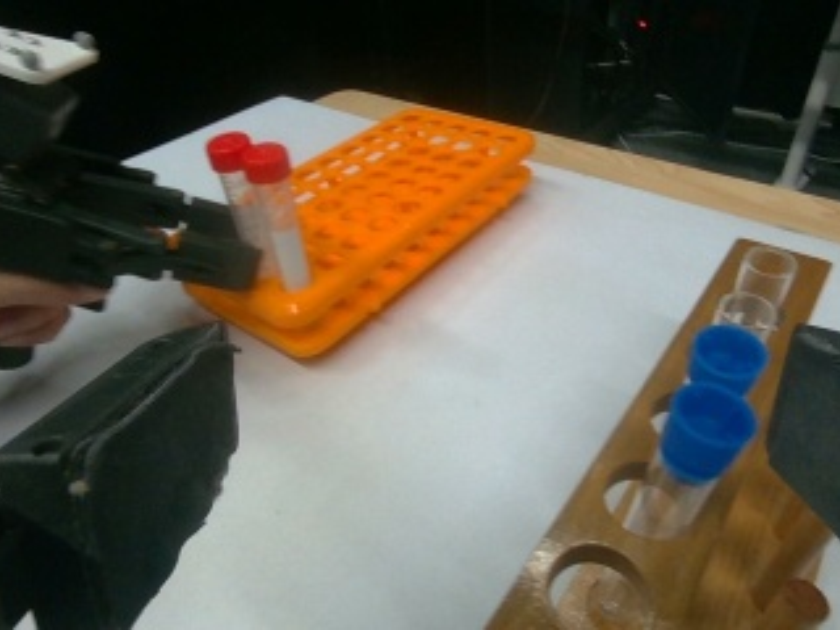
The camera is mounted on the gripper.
Work out how long the blue cap at (712, 418) is.
[A] 0.042 m
[B] 0.022 m
B
Where along the depth axis is the orange rack at (408, 187), counting from the camera?
[A] 0.095 m
[B] 0.373 m
[C] 0.737 m
[D] 0.188 m
B
